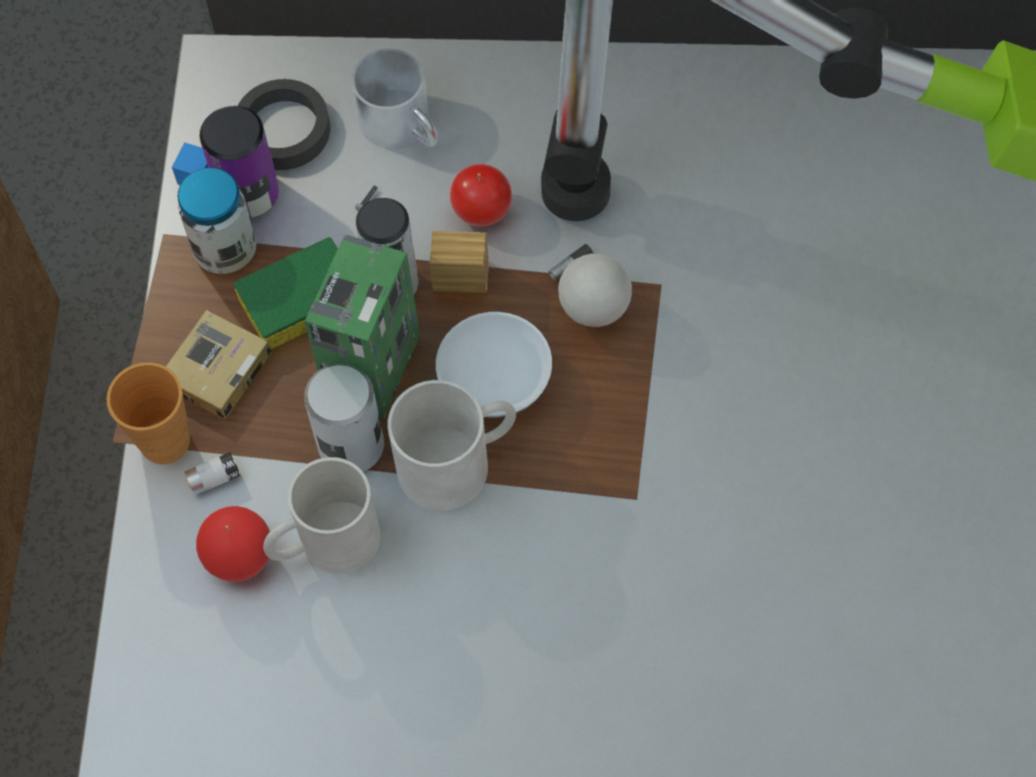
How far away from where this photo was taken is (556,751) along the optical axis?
185.0 centimetres

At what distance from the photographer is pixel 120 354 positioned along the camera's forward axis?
2.790 metres

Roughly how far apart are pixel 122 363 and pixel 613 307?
3.359 ft

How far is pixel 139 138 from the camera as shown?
294.8cm

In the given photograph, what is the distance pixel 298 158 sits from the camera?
2126 millimetres

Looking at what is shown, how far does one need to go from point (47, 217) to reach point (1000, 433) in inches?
59.33

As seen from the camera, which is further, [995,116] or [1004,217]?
[1004,217]

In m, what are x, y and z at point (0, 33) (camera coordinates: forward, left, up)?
(3.039, 0.791, 0.543)

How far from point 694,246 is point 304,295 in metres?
0.410

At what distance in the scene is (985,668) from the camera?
1.874m

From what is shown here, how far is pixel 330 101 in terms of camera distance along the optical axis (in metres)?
2.177

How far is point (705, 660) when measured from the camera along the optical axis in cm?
188.5

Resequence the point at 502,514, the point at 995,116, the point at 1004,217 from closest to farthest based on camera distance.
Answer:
the point at 995,116 < the point at 502,514 < the point at 1004,217

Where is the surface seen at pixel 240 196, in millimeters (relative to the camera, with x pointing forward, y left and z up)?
(2015, 281, 195)

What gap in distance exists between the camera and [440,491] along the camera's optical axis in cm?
191.7

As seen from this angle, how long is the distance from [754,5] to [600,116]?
0.313 m

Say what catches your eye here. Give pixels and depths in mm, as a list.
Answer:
- can (242, 154): 2007 mm
- jar (216, 220): 1989 mm

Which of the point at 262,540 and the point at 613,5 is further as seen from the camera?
the point at 613,5
